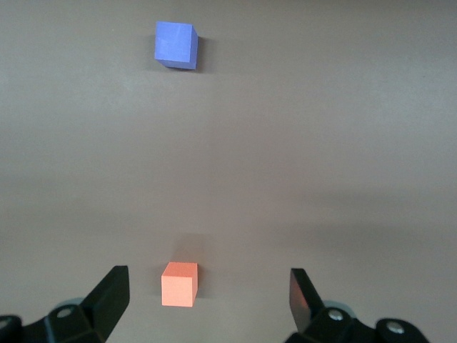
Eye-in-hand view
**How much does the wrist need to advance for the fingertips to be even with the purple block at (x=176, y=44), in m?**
0.318 metres

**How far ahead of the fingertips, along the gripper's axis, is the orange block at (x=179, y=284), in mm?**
348 millimetres

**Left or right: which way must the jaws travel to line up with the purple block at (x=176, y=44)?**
Left

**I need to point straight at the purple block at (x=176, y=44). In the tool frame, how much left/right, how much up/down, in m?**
Left by 0.074 metres, up by 0.235 metres

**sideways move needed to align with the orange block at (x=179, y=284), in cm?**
Left by 8.4 centimetres

